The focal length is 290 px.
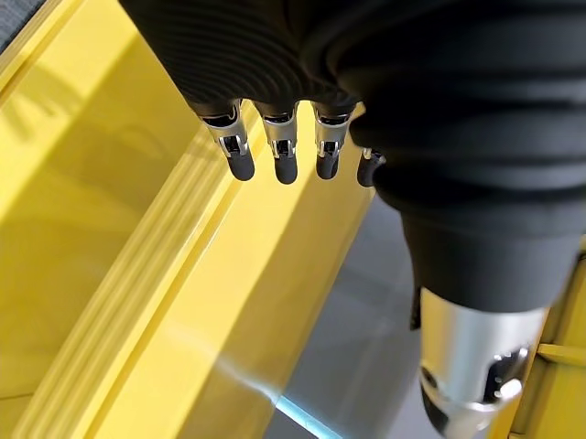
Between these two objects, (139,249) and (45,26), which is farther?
(45,26)

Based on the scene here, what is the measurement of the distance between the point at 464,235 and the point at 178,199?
17.2 centimetres

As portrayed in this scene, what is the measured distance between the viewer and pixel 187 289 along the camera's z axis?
18.6 centimetres

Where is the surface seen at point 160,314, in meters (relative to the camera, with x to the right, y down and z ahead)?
(-0.086, 0.049, 0.178)

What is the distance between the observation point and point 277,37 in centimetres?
6.9

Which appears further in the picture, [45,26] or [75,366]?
[45,26]

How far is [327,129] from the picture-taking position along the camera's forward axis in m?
0.152

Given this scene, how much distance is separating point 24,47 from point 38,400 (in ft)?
1.308

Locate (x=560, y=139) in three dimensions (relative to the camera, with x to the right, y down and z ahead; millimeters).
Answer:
(40, -15, 43)

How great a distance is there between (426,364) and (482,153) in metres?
0.054

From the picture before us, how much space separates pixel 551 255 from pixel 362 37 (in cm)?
5.1

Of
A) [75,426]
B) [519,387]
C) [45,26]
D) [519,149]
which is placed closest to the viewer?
[519,149]

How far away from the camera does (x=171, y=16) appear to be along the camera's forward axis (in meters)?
0.068

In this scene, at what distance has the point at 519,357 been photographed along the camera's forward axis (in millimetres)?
63

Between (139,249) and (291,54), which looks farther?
(139,249)

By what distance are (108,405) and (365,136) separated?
20.5 cm

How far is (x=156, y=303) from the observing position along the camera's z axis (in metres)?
0.174

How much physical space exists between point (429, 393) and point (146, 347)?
0.538 feet

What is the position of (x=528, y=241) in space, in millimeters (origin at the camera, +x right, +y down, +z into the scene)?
(39, 1, 49)

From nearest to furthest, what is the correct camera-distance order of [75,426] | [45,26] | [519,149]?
[519,149]
[75,426]
[45,26]

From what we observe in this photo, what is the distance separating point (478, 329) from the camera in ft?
0.197

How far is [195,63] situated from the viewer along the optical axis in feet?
0.270

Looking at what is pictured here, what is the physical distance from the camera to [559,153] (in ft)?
0.145
